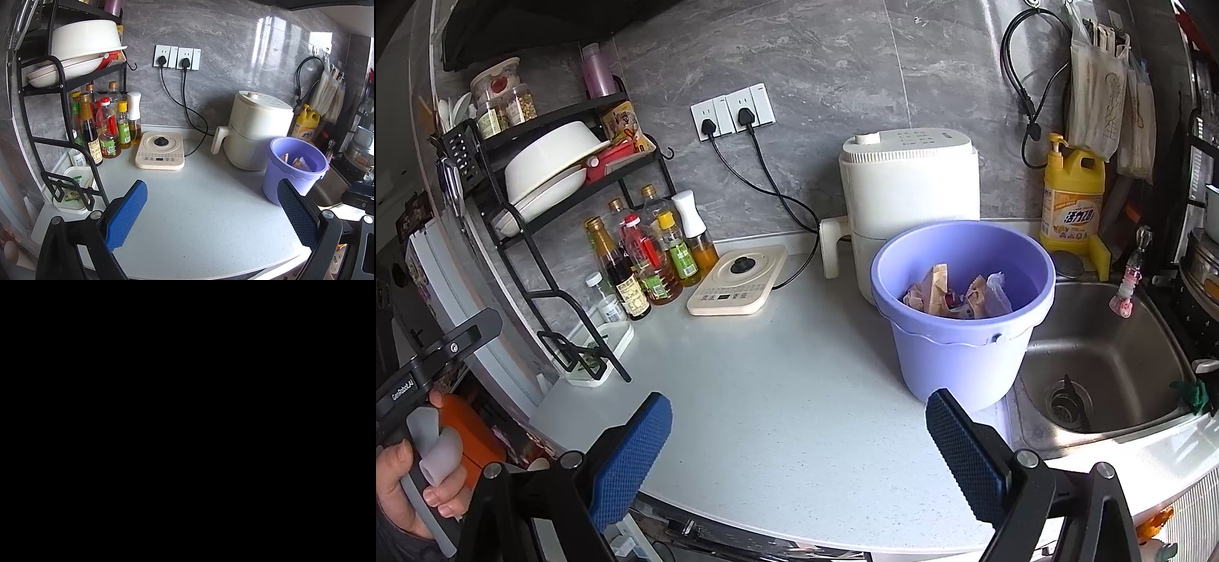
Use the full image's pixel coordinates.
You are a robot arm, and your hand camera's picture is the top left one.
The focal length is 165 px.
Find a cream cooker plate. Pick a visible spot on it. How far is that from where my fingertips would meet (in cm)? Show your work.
Where the fingertips would meet: at (210, 178), depth ≈ 13.1 cm
Cream cooker plate: at (159, 151), depth ≈ 57.3 cm
Ahead = object depth - fingertip depth = 57.3 - 13.1 = 44.2 cm
Right of the fingertips ≈ -18.5 cm
Down from the fingertips ≈ 2.3 cm
Distance = √(ahead² + right² + down²) = √(44.2² + (-18.5)² + 2.3²) = 48.0 cm
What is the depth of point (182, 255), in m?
0.287
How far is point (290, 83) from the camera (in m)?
0.703
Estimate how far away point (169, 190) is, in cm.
45.7
